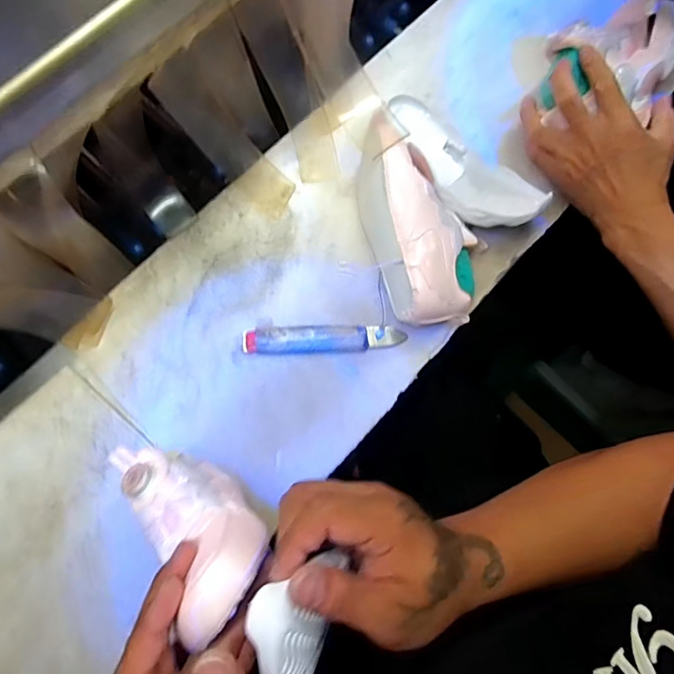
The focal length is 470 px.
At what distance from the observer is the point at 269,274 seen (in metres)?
0.51

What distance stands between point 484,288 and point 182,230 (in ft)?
1.11

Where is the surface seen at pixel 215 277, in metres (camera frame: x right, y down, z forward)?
(-0.134, -0.066, 0.504)

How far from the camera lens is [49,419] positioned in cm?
46.7

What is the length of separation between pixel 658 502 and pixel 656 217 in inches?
10.52

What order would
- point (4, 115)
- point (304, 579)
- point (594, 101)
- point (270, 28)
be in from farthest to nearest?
point (594, 101) → point (270, 28) → point (4, 115) → point (304, 579)

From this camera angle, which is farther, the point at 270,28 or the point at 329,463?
the point at 329,463

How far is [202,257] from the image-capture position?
50.8cm

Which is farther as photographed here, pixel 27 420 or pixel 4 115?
pixel 27 420

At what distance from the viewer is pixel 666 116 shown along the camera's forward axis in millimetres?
473

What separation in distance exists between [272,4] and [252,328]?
0.30 m

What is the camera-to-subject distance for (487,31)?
0.58 m

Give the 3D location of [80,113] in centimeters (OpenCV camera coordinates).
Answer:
(-18.1, -15.8, 31.6)

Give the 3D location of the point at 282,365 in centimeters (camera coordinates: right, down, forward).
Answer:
(-5.7, 2.9, 48.6)

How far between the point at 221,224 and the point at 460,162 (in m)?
0.27

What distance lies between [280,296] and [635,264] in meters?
0.35

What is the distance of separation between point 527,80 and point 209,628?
0.63 meters

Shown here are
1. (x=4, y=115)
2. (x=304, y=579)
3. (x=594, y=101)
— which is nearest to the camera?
(x=304, y=579)

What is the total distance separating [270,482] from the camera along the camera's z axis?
462 millimetres

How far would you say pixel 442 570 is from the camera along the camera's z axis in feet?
0.91

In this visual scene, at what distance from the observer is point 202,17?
0.34m

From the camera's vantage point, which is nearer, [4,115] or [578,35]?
[4,115]

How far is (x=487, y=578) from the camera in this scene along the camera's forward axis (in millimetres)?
307
